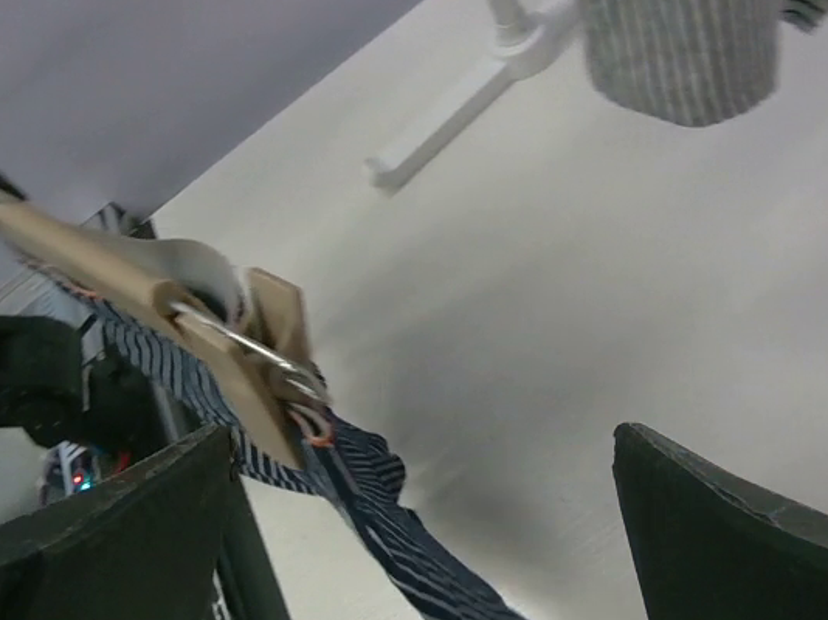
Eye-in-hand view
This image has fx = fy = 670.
From the tips of the fingers, how far is it to the tan clip at pixel (x=255, y=354) in cm? Round it.
Answer:
5 cm
